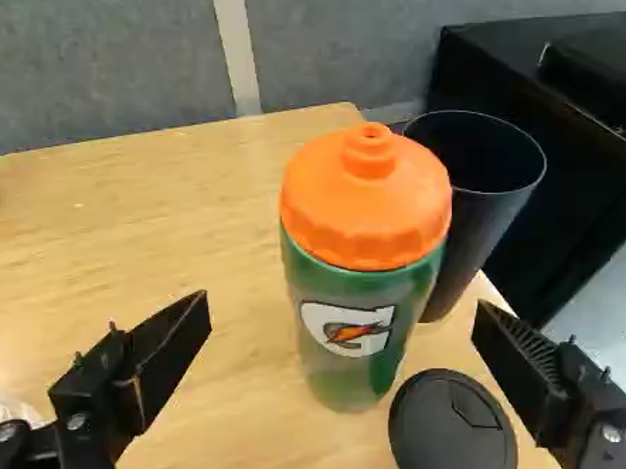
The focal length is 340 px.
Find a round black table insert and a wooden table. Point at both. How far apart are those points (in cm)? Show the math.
Round black table insert: pixel (453, 441), depth ~ 23.7 cm
Wooden table: pixel (230, 444), depth ~ 23.5 cm
Gap across the image ~ 15.7 cm
Depth gap = 23.7 - 23.5 = 0.2 cm
Total distance = sqrt(gap across the image**2 + depth gap**2) = sqrt(15.7**2 + 0.2**2) = 15.7 cm
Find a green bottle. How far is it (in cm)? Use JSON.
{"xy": [349, 364], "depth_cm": 17.9}
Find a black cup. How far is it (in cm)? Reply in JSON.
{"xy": [486, 179], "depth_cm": 25.3}
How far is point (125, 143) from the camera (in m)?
0.471
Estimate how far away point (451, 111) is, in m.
0.234
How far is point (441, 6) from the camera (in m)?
0.549
